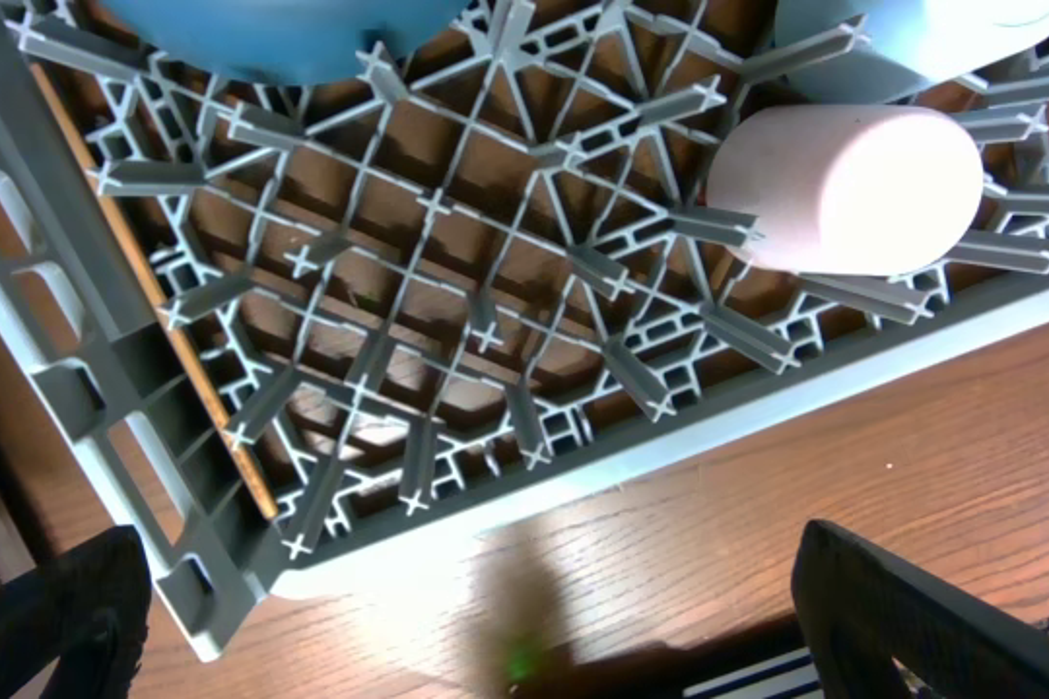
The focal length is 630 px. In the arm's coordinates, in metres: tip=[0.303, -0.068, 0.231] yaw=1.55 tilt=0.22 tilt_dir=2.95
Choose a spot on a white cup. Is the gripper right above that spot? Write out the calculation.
White cup: at (857, 177)
Where the gripper would land: (458, 315)
Gap right in the image: about 0.135 m
Gap up in the image: about 0.067 m
Image right, in the arm's axes = (cos(yaw), sin(yaw)) = (cos(1.55), sin(1.55)) = (0.021, 1.000)
Image up, in the arm's axes = (-sin(yaw), cos(yaw)) = (-1.000, 0.021)
Move = gap right * image right + gap up * image up = 0.135 * (0.021, 1.000) + 0.067 * (-1.000, 0.021) = (-0.064, 0.136) m
Target = tip + move = (0.303, -0.068) + (-0.064, 0.136) = (0.239, 0.068) m
Length of the move = sqrt((-0.064)^2 + 0.136^2) = 0.150 m
Lined up (within 0.02 m)? 0.150 >= 0.02, so no
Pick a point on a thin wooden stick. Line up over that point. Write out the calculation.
Thin wooden stick: at (249, 468)
Where the gripper would land: (458, 315)
Gap right in the image: about -0.109 m
Gap up in the image: about -0.080 m
Image right, in the arm's axes = (cos(yaw), sin(yaw)) = (cos(1.55), sin(1.55)) = (0.021, 1.000)
Image up, in the arm's axes = (-sin(yaw), cos(yaw)) = (-1.000, 0.021)
Move = gap right * image right + gap up * image up = -0.109 * (0.021, 1.000) + (-0.080) * (-1.000, 0.021) = (0.078, -0.111) m
Target = tip + move = (0.303, -0.068) + (0.078, -0.111) = (0.381, -0.179) m
Length of the move = sqrt(0.078^2 + (-0.111)^2) = 0.136 m
Lined up before moving (within 0.02 m)? 0.136 >= 0.02, so no
